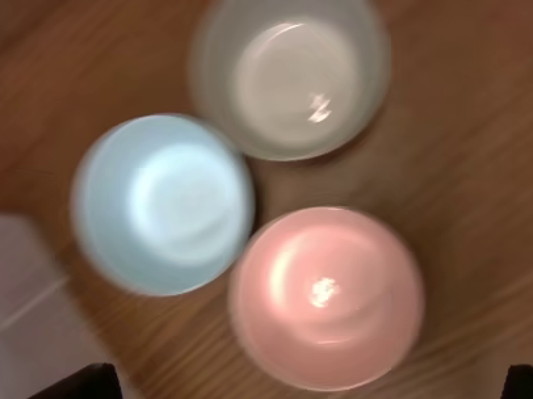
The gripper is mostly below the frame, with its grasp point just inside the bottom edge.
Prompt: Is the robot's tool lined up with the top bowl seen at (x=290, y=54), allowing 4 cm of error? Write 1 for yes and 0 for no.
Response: 0

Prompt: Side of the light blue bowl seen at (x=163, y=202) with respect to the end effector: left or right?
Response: left

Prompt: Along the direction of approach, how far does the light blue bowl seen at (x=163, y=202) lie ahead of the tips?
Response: 25.0 cm

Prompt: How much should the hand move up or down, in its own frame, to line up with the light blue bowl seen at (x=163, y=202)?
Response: 4.8 cm down

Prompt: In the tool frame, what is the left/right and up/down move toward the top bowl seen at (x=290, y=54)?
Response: 1.2 cm left, 6.2 cm up

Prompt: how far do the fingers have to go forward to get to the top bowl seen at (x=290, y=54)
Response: 28.0 cm

